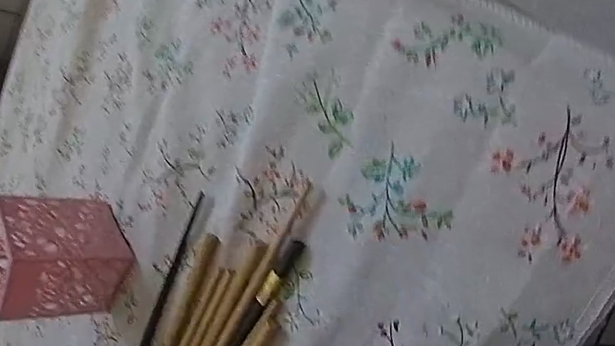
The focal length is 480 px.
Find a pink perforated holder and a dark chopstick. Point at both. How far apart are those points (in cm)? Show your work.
Pink perforated holder: at (50, 256), depth ≈ 31.3 cm
Dark chopstick: at (171, 277), depth ≈ 32.6 cm
Gap in the image plane ≈ 8.4 cm
Depth gap = 32.6 - 31.3 = 1.3 cm
Straight-line distance = sqrt(gap in the image plane^2 + depth gap^2) = sqrt(8.4^2 + 1.3^2) = 8.5 cm
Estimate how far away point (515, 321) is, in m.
0.168
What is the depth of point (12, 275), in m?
0.300
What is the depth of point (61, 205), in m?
0.362
